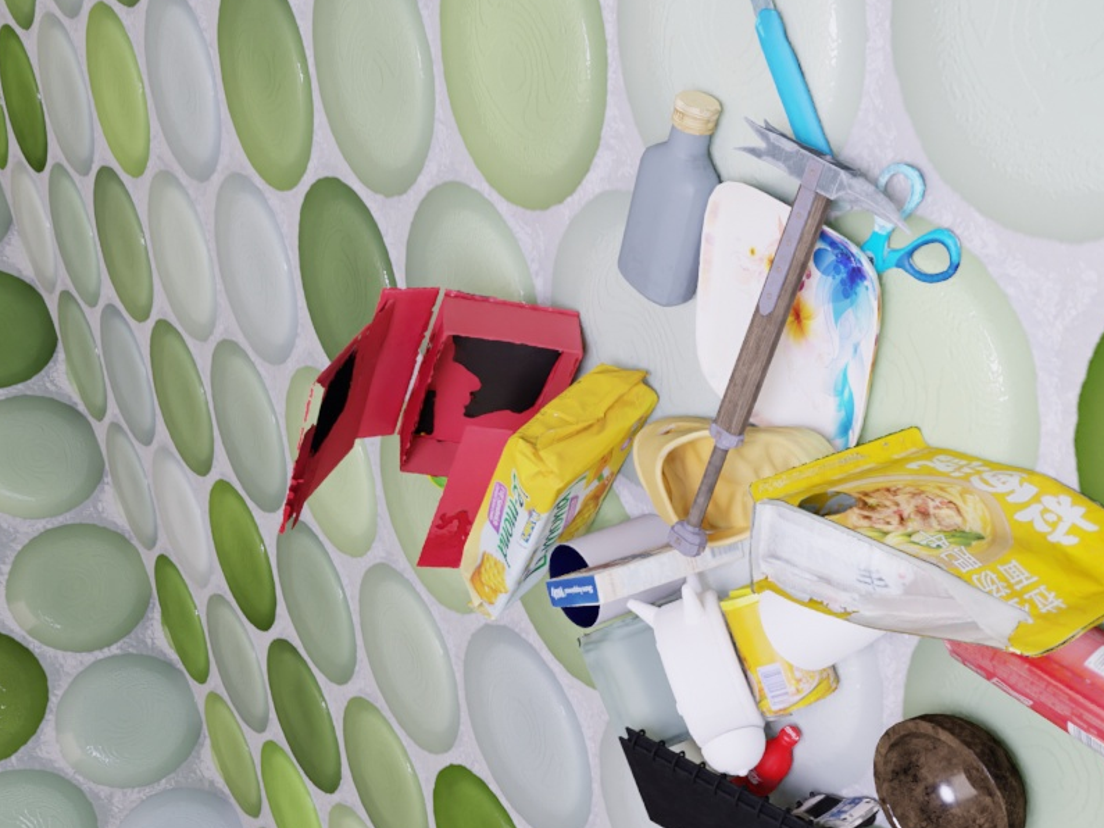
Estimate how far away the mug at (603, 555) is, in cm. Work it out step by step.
Edges: (656, 515), (564, 615)
Physical span ≈ 12.3 cm
Span in the image = √((656 − 564)² + (615 − 515)²) = 136 px
Focal length ≈ 1270 px
Distance from the camera = focal length × physical span ÷ span in the image = 1270 × 12.3 ÷ 136 = 114.9 cm
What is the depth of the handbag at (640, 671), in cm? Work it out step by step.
Edges: (624, 614), (673, 745)
Physical span ≈ 12.6 cm
Span in the image = √((673 − 624)² + (745 − 614)²) = 140 px
Distance from the camera = focal length × physical span ÷ span in the image = 1270 × 12.6 ÷ 140 = 114.3 cm
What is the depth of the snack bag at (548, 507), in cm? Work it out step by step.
Edges: (619, 367), (477, 612)
Physical span ≈ 25.1 cm
Span in the image = √((619 − 477)² + (612 − 367)²) = 283 px
Distance from the camera = focal length × physical span ÷ span in the image = 1270 × 25.1 ÷ 283 = 112.6 cm
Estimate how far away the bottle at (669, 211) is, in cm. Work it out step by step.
Edges: (697, 90), (650, 301)
Physical span ≈ 16.8 cm
Span in the image = √((697 − 650)² + (301 − 90)²) = 216 px
Distance from the camera = focal length × physical span ÷ span in the image = 1270 × 16.8 ÷ 216 = 98.8 cm
